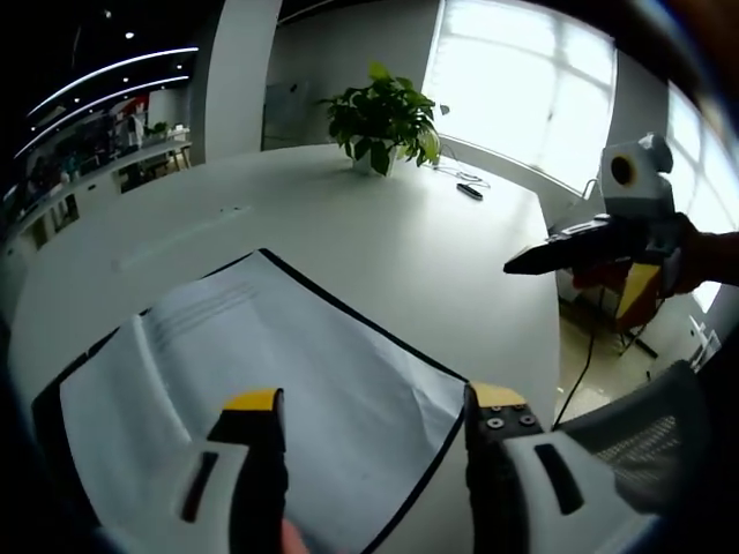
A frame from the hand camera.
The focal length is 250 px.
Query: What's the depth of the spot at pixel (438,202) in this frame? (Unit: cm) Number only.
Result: 60.5
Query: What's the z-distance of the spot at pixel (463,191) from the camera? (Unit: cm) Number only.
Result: 76.4
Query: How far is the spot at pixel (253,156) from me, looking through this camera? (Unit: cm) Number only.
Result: 82.3
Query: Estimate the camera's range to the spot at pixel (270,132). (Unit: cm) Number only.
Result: 280.2
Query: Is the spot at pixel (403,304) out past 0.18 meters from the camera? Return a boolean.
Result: true
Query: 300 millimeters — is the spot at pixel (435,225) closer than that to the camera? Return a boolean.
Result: false
